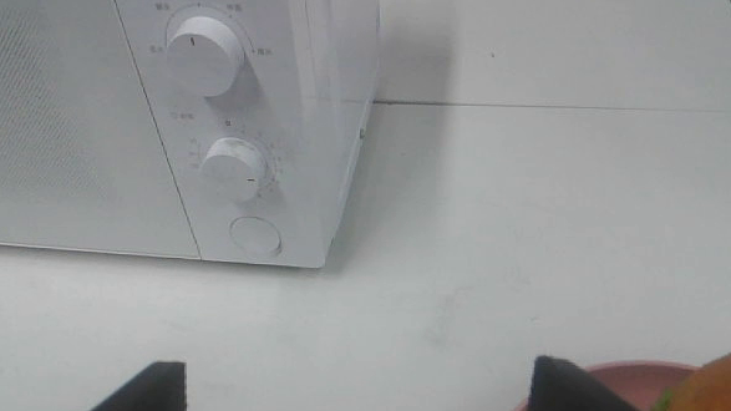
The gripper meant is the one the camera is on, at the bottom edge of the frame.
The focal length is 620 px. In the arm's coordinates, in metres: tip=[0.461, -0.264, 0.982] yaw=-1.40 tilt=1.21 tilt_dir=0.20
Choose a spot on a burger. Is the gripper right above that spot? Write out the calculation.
Burger: at (720, 406)
Going straight down, the gripper lands: below the image
Error right in the image ≈ 0.152 m
Error up in the image ≈ 0.085 m
Image right, in the arm's axes = (cos(yaw), sin(yaw)) = (cos(-1.40), sin(-1.40)) = (0.170, -0.985)
Image up, in the arm's axes = (-sin(yaw), cos(yaw)) = (0.985, 0.170)
Move = error right × image right + error up × image up = 0.152 × (0.170, -0.985) + 0.085 × (0.985, 0.170) = (0.110, -0.135) m
Target = tip + move = (0.461, -0.264) + (0.110, -0.135) = (0.571, -0.399) m
Distance to move = √(0.110² + (-0.135)²) = 0.174 m
Lined up (within 0.02 m)? 0.174 ≥ 0.02, so no
